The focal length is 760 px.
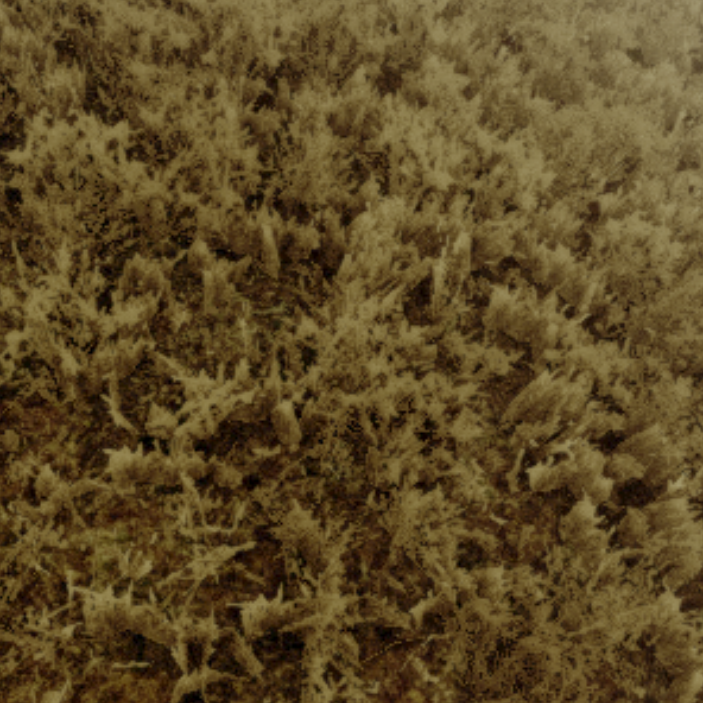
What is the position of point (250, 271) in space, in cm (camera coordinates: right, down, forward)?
(-49, -42, 392)

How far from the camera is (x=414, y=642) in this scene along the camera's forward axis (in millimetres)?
3173

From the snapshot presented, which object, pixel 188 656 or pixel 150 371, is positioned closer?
pixel 188 656

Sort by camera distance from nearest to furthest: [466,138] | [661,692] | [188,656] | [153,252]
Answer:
[188,656] < [661,692] < [153,252] < [466,138]

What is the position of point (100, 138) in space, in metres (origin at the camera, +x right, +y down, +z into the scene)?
(-1.12, -0.98, 3.54)

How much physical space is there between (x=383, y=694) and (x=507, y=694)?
18.7 inches

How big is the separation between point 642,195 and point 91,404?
10.6 ft

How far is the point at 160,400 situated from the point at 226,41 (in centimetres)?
213

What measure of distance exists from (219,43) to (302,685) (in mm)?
3136

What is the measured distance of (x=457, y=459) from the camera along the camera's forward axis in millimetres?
3625

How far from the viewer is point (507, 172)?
420cm

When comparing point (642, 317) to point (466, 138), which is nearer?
point (642, 317)

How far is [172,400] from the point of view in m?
3.49

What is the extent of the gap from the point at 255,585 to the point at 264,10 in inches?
115

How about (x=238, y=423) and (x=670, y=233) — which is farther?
(x=670, y=233)

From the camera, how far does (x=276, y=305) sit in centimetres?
385

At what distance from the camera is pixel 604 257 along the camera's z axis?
14.0 ft

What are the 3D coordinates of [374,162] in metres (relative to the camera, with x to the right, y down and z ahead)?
(0.15, -1.15, 4.51)

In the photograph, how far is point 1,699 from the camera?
2826 millimetres

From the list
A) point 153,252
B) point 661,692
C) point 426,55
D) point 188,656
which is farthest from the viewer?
point 426,55

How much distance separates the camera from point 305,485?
341 cm

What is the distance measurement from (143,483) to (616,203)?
3.07 m

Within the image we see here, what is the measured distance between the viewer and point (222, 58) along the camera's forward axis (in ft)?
14.3
